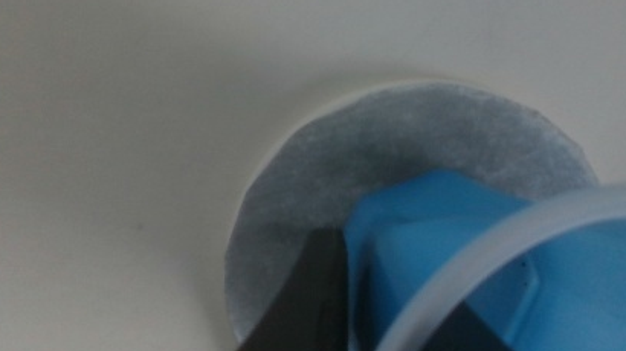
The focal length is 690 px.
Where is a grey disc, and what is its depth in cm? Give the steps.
Position in the image: (374, 179)
Endpoints: (226, 250), (539, 113)
Size in pixels = √((539 − 226)² + (250 − 113)²) = 342 px
Real size ≈ 7.3 cm
Distance = focal length × real size / size in pixels = 690 × 7.3 / 342 = 14.7 cm
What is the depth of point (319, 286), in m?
0.098
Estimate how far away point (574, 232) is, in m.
0.152
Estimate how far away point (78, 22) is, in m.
0.139
